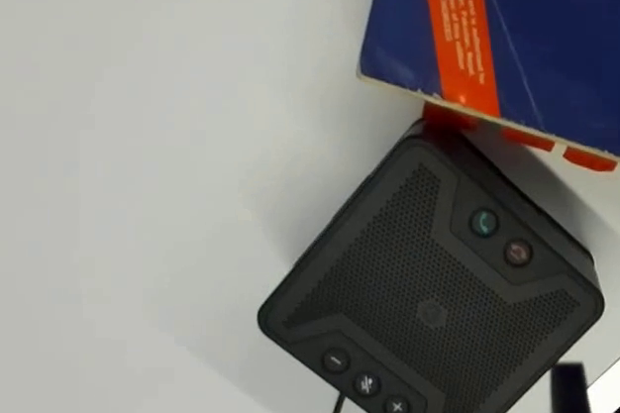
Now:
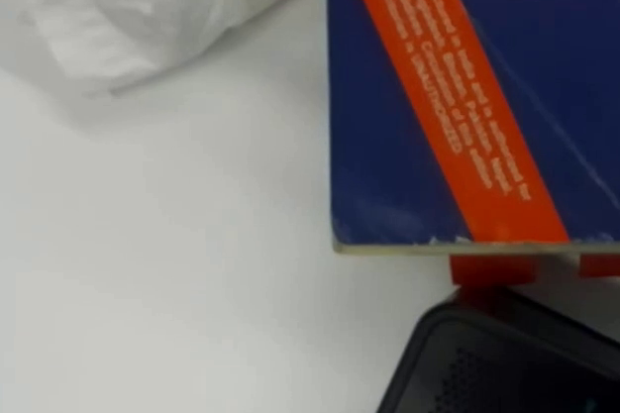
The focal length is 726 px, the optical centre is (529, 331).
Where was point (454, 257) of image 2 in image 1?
[428, 102]
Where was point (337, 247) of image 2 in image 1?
[358, 75]
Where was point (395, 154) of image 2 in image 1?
[410, 30]
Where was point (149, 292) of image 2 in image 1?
[207, 53]
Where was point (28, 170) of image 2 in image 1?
out of view
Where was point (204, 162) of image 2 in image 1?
out of view
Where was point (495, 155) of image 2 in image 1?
[470, 50]
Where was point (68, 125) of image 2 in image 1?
out of view
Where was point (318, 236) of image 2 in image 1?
[336, 52]
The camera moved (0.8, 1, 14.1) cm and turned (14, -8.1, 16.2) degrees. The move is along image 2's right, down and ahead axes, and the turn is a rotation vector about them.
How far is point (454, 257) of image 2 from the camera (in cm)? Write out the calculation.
Match in image 1: (428, 102)
Lens distortion: small
With the camera's turn undone = (428, 102) rotated by (-14, 8.1, -16.2) degrees = (500, 307)
Parallax in y = 307 - 257 = 50 px
Pixels from centre = 307 - 331 = -24 px
Depth = (focal length · move down - pixels from centre · move ahead) / parallax = (726 · 1 - (-24) · 14.1) / 50 = (726 - (-338.4)) / 50 = 1064.4 / 50 = 21.3 cm
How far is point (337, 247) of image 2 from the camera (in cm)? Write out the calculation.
Match in image 1: (358, 75)
Lens distortion: small
With the camera's turn undone = (358, 75) rotated by (-14, 8.1, -16.2) degrees = (432, 303)
Parallax in x = 432 - 337 = 95 px
Pixels from centre = 432 - 529 = -97 px
Depth = (focal length · move right - pixels from centre · move ahead) / parallax = (726 · 0.8 - (-97) · 14.1) / 95 = (580.8 - (-1367.7)) / 95 = 1948.5 / 95 = 20.5 cm
